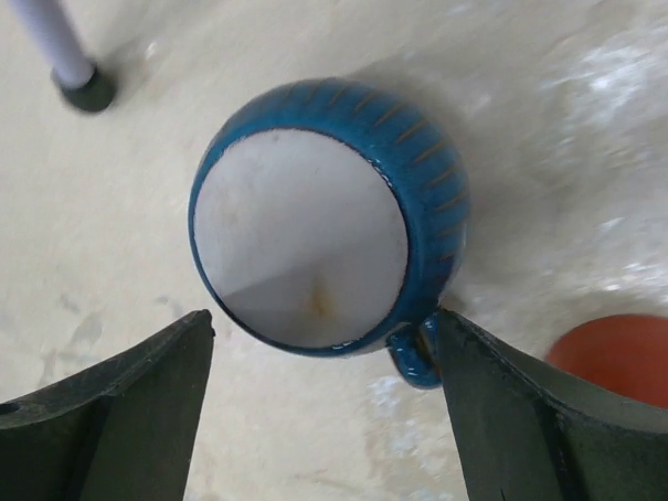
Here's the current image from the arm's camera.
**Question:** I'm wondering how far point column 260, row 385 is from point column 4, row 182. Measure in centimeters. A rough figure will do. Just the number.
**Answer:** 17

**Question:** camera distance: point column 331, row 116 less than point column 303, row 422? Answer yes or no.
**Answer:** yes

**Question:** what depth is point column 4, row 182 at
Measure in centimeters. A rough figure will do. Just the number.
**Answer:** 24

